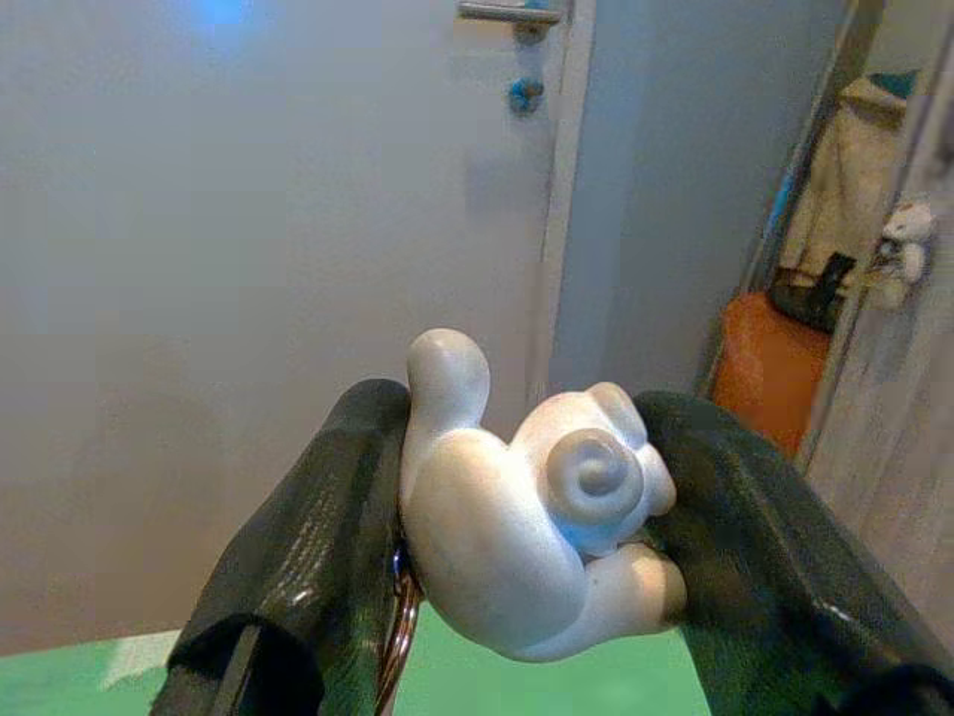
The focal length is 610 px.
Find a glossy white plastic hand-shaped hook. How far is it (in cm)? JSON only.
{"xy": [522, 531], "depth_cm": 7.1}
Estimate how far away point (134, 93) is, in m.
0.613
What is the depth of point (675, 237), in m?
0.938
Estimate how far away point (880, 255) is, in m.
0.653
